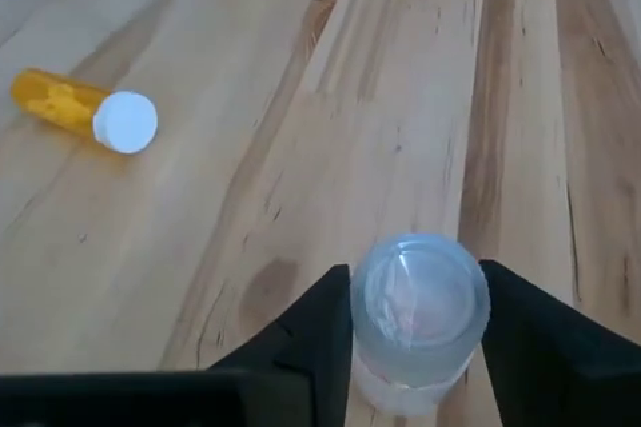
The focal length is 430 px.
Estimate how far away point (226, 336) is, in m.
0.152
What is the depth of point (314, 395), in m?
0.064
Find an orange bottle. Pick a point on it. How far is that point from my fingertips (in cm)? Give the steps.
Where the fingertips would meet: at (416, 281), depth ≈ 10.9 cm
Orange bottle: at (112, 118), depth ≈ 18.3 cm
Ahead = object depth - fingertip depth = 18.3 - 10.9 = 7.4 cm
Right of the fingertips ≈ -12.2 cm
Down from the fingertips ≈ -5.7 cm
Total distance = √(ahead² + right² + down²) = √(7.4² + (-12.2)² + (-5.7)²) = 15.4 cm
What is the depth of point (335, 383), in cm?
8.0
